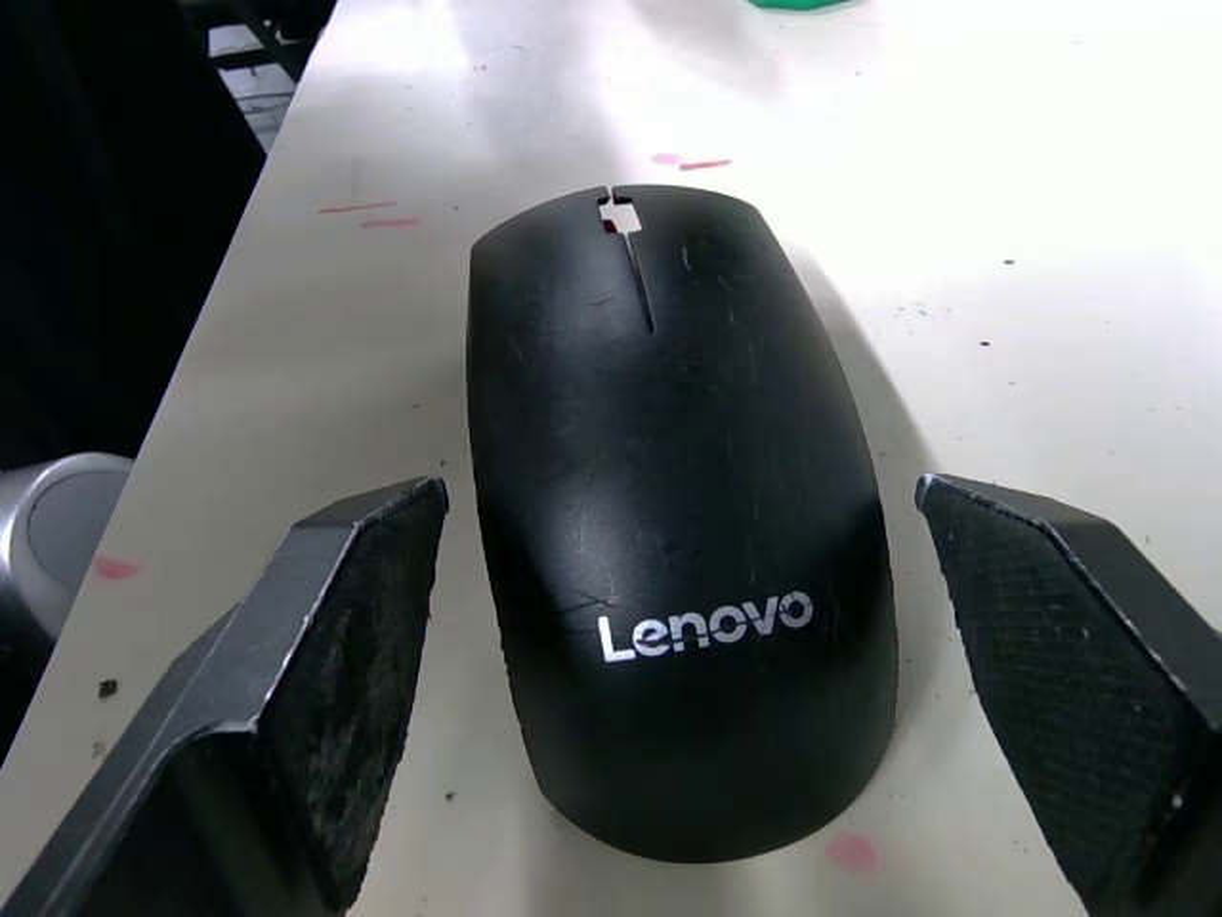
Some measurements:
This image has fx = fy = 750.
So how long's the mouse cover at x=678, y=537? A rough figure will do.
Somewhere around 11 centimeters.
